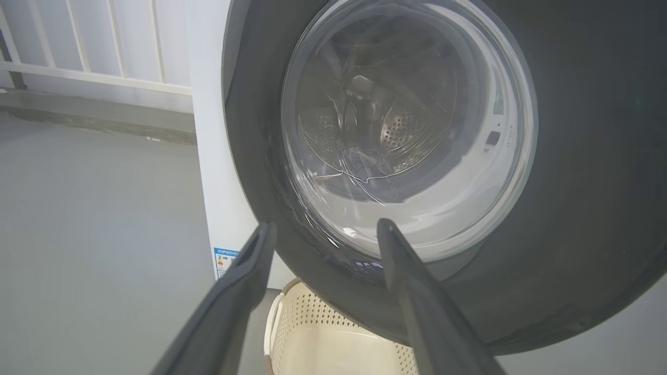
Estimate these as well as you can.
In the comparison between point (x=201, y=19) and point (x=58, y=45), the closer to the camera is point (x=201, y=19).
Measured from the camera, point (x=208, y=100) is 37.9cm away.
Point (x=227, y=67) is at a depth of 33.4cm.
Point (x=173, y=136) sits 98.2cm from the camera.
